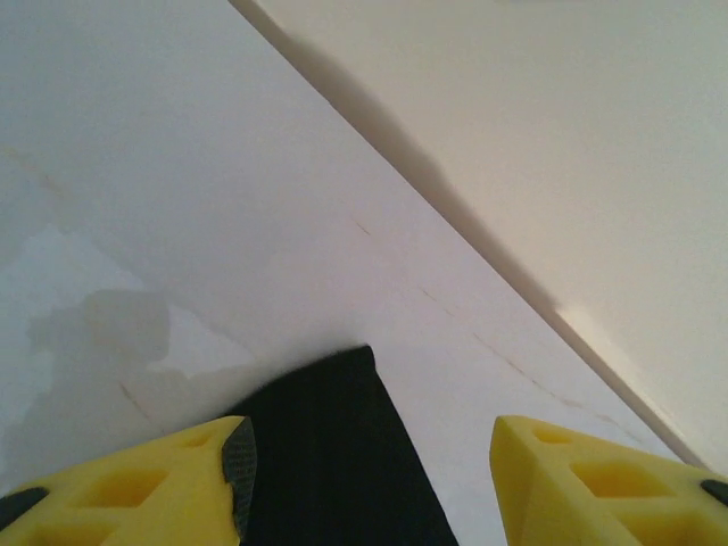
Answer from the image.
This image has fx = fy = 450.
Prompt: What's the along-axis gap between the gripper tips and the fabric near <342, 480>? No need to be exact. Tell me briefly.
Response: The axial distance from the jaws to the fabric near <342, 480> is 3cm.

